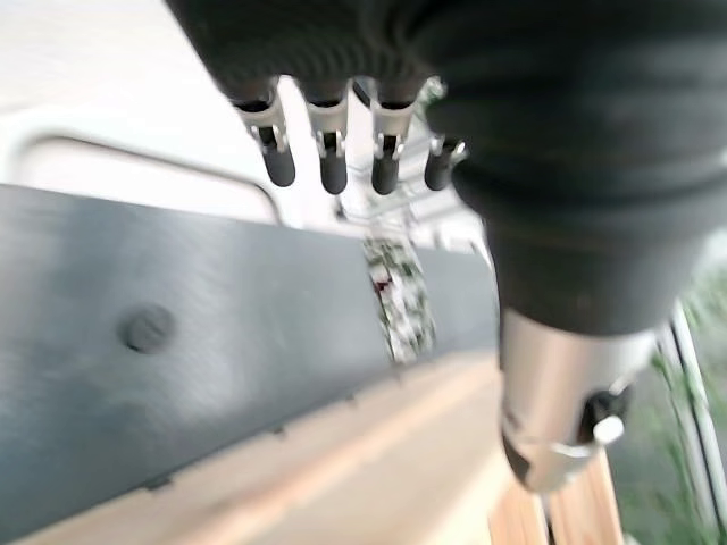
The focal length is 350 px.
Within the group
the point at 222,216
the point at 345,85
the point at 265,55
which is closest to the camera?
the point at 265,55

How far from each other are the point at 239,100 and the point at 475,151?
7.7 cm

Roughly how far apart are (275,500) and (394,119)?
14.7cm

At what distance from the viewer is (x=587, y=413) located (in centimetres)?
7.7

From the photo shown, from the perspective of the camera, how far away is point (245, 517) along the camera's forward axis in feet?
0.383

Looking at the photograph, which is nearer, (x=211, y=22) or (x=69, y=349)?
(x=211, y=22)

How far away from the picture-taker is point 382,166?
0.562 ft

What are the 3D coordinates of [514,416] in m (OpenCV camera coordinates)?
(0.035, 0.031, 0.087)

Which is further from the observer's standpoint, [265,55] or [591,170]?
[265,55]

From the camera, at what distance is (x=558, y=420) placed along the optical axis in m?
0.080

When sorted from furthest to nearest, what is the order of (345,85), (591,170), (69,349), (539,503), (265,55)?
(539,503) → (69,349) → (345,85) → (265,55) → (591,170)

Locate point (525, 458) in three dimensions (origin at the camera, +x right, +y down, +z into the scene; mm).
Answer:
(40, 43, 92)

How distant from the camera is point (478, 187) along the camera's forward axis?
63 mm

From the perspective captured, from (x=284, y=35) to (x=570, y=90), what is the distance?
0.053 m

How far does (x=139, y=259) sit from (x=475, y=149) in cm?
20.2

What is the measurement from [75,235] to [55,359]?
62 millimetres

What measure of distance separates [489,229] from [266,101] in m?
0.091

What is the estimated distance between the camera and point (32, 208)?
0.168 meters

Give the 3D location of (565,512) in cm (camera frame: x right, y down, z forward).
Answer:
(20.7, 23.9, 38.2)

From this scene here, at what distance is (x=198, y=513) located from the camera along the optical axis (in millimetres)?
127

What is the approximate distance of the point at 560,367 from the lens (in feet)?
0.236

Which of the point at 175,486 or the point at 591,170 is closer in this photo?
the point at 591,170

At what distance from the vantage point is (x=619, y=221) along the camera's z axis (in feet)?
0.172
